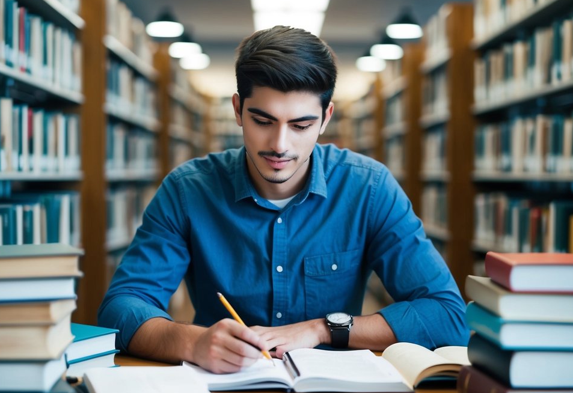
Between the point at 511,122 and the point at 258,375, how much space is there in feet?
9.98

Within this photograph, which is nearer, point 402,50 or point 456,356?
point 456,356

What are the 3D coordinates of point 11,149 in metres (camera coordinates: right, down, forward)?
(-1.05, -0.18, 2.63)

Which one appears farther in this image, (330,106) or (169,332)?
(330,106)

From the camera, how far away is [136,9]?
8.09 m

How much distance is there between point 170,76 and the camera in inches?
255

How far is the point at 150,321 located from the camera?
141 cm

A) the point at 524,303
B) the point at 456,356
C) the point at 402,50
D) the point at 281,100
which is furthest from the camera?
the point at 402,50

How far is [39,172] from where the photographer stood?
2955 millimetres

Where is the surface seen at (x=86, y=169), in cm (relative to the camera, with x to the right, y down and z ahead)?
(-107, -14, 368)

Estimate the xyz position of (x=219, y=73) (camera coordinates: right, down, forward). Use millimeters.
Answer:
(-1161, -2146, 12081)

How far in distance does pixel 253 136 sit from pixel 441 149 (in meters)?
3.62

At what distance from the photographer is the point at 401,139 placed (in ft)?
22.2

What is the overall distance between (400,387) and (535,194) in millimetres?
2801

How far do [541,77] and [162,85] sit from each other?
12.7 feet

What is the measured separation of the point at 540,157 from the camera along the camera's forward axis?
10.9ft

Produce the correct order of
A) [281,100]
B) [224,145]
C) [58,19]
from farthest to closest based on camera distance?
[224,145] > [58,19] > [281,100]

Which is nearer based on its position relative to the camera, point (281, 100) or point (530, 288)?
point (530, 288)

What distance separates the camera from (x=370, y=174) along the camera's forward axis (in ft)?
5.93

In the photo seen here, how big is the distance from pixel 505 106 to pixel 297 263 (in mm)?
2566

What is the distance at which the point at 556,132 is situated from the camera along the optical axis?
3118 mm

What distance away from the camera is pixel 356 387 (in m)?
1.12

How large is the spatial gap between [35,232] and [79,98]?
1.01 metres
